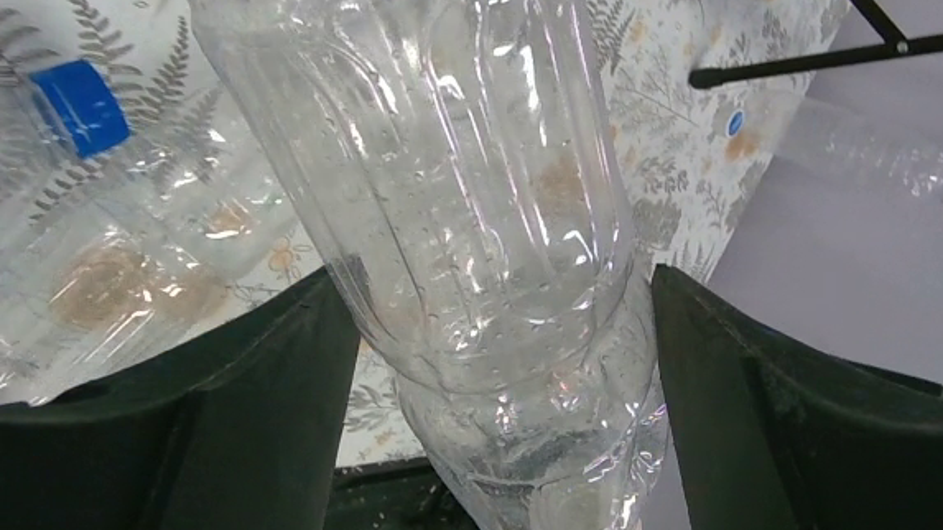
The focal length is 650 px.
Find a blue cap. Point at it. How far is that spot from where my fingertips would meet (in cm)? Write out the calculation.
Where the fingertips would meet: at (507, 276), depth ≈ 14.9 cm
Blue cap: at (71, 92), depth ≈ 19.9 cm
Forward = object depth − fingertip depth = 19.9 − 14.9 = 5.0 cm
Right of the fingertips ≈ -13.6 cm
Down from the fingertips ≈ -5.1 cm
Total distance = √(forward² + right² + down²) = √(5.0² + (-13.6)² + (-5.1)²) = 15.4 cm
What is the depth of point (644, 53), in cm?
48.3
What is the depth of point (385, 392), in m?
0.43
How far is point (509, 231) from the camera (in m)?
0.13
